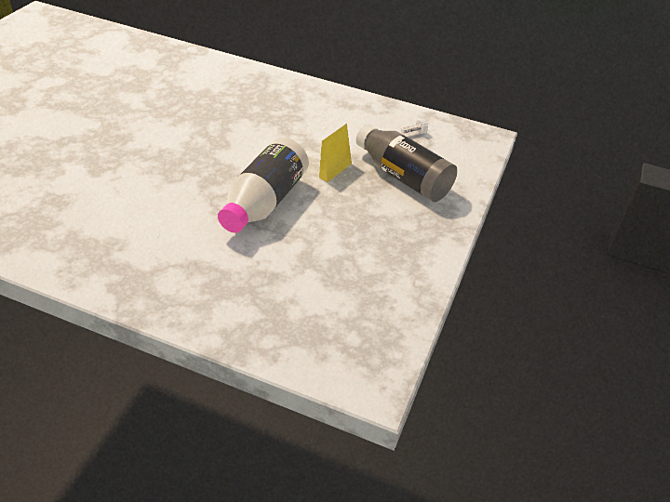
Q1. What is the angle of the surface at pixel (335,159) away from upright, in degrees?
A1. 14 degrees.

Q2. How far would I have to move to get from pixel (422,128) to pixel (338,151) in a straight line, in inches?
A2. 5.6 inches.

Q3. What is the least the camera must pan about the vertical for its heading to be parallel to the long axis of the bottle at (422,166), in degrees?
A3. 49 degrees.

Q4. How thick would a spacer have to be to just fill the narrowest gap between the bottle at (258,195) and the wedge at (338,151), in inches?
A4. 0.7 inches.

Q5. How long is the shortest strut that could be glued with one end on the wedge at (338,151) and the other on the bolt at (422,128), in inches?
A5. 3.6 inches.

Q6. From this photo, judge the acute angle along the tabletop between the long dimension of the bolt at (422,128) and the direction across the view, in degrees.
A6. 27 degrees.

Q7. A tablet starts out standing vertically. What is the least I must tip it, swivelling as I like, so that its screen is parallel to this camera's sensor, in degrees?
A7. 43 degrees.

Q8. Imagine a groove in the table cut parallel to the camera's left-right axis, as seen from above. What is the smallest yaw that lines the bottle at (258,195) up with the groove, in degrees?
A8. 65 degrees.

